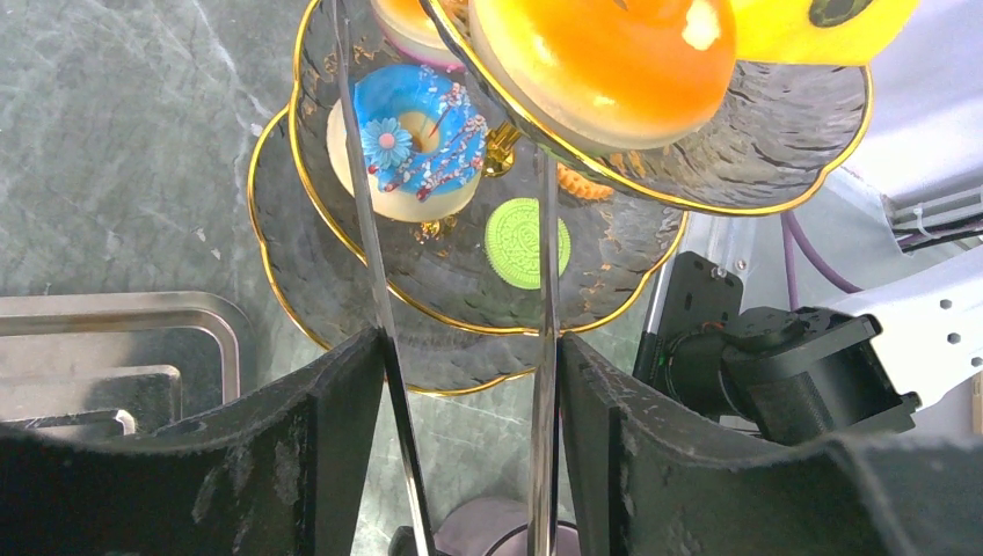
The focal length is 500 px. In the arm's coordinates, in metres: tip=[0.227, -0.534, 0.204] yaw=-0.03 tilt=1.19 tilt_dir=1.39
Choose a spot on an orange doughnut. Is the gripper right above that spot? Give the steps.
Orange doughnut: pixel (616, 66)
Spot straight below the gripper: (377, 381)
Error right in the picture ≈ 0.009 m
Error up in the picture ≈ 0.050 m
Picture right, in the arm's axes = (cos(yaw), sin(yaw)) = (cos(-0.03), sin(-0.03)) = (1.000, -0.030)
Picture up, in the arm's axes = (-sin(yaw), cos(yaw)) = (0.030, 1.000)
Move = error right · picture right + error up · picture up = 0.009 · (1.000, -0.030) + 0.050 · (0.030, 1.000) = (0.010, 0.050) m
New position = tip + move = (0.227, -0.534) + (0.010, 0.050) = (0.237, -0.484) m
Length of the move = √(0.010² + 0.050²) = 0.051 m
Lined up (within 0.02 m)? 0.051 ≥ 0.02, so no
